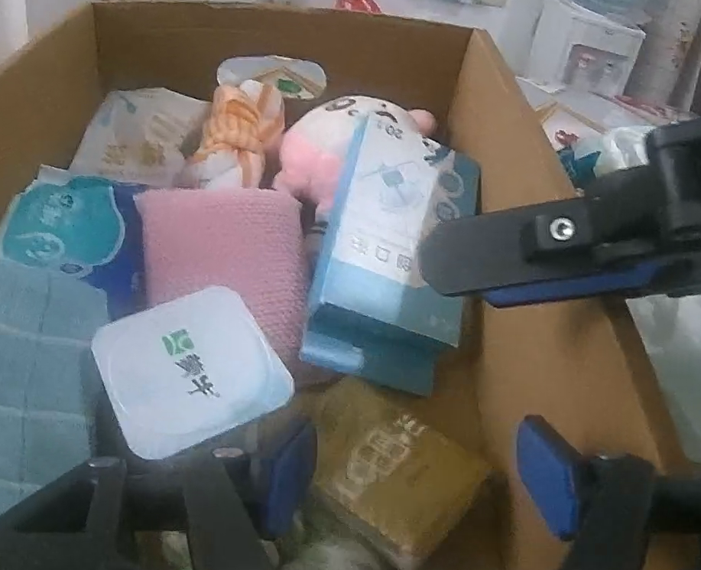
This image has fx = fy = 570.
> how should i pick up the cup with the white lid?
hold it gently by its sides and keep it level so you don't crush it or puncture the lid.
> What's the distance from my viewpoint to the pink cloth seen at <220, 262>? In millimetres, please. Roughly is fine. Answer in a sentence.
The camera sees the pink cloth seen at <220, 262> at a depth of 285 mm.
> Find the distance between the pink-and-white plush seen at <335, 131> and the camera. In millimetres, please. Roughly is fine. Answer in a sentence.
The distance between the camera and the pink-and-white plush seen at <335, 131> comes out to 337 mm.
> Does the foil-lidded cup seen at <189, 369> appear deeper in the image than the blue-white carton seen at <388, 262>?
no
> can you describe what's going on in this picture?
a brown cardboard box holds a jumble of soft and packaged things, including cloths, a plush toy, a few packs and a blue and white carton. dark gripper parts with blue pads reach in from the edges. there's some clutter on a pale surface outside the box.
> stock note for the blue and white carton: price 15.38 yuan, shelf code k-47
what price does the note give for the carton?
15.38 yuan
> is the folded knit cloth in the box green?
no, the folded knit cloth is pink.
